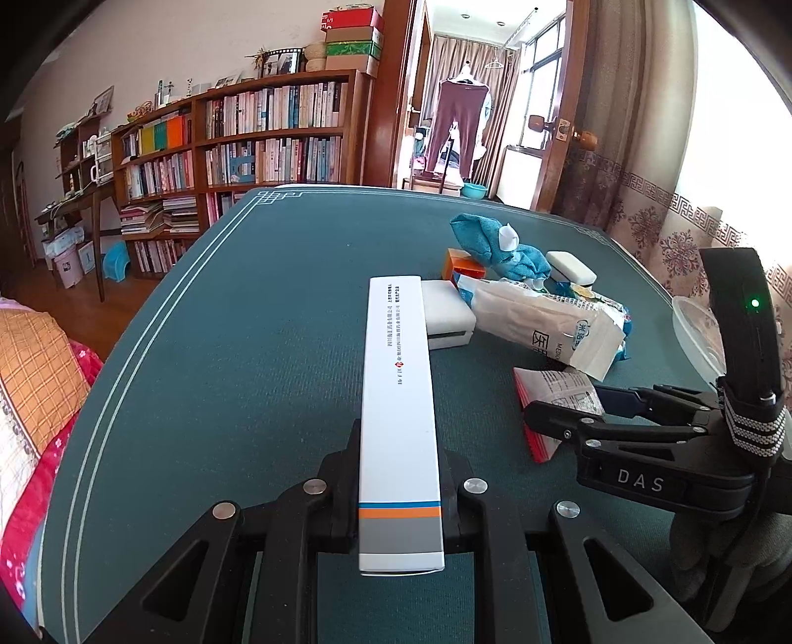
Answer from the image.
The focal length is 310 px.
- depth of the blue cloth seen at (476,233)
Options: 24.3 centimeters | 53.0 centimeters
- 24.3 centimeters
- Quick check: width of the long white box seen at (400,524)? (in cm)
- 2.1 centimeters
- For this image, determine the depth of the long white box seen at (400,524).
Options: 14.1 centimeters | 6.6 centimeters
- 6.6 centimeters
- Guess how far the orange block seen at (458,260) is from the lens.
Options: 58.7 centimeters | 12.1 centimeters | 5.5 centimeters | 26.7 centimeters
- 26.7 centimeters
